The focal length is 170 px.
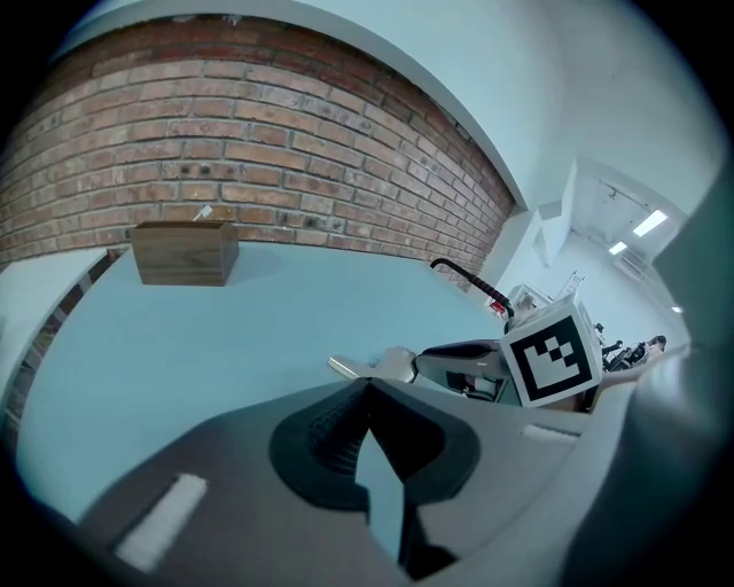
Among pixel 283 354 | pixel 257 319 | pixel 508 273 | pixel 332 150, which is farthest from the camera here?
pixel 508 273

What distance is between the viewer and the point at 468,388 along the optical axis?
0.508ft

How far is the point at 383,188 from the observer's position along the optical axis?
0.58 m

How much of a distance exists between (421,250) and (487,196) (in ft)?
2.03

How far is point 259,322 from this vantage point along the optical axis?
25.7 cm

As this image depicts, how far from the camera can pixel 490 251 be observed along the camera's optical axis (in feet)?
4.29

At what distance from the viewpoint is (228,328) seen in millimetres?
225

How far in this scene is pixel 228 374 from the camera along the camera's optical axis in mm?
173

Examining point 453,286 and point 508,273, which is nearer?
point 453,286

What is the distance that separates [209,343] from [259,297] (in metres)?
0.13

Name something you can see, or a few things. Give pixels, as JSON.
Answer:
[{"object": "box", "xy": [184, 252]}]

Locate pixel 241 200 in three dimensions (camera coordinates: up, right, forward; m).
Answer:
(0.267, -0.357, 0.398)

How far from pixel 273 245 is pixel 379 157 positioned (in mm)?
463

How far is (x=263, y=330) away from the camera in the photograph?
0.25 m

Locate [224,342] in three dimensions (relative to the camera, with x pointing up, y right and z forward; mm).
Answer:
(-72, -205, 204)

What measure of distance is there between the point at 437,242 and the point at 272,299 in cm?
87.5

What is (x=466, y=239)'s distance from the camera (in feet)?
3.34

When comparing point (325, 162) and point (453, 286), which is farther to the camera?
point (453, 286)
